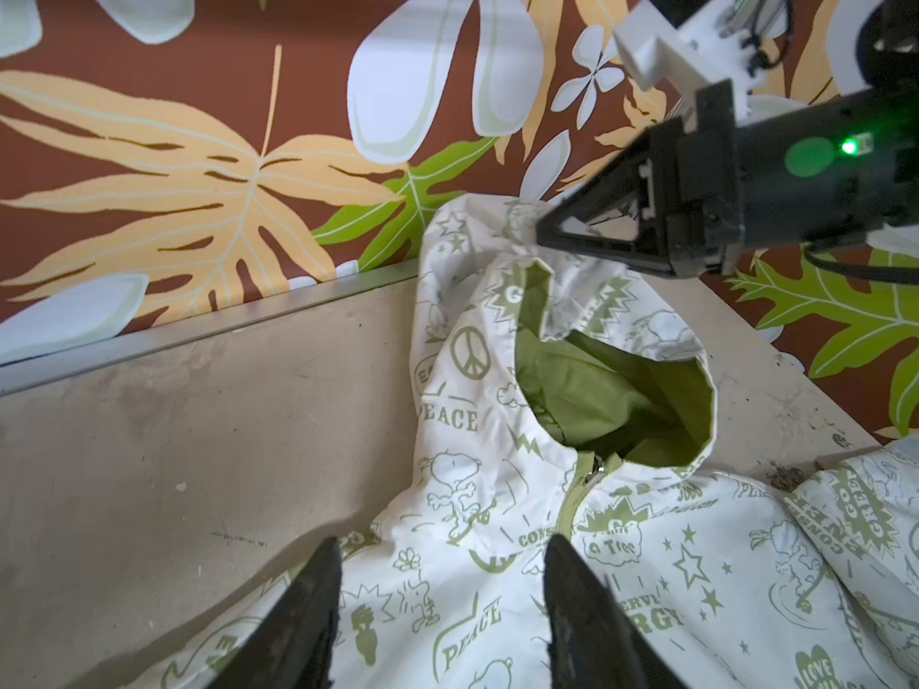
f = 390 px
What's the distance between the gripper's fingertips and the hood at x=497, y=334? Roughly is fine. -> roughly 15 cm
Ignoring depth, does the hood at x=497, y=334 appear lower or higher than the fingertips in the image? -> higher
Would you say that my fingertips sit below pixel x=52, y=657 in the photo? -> no
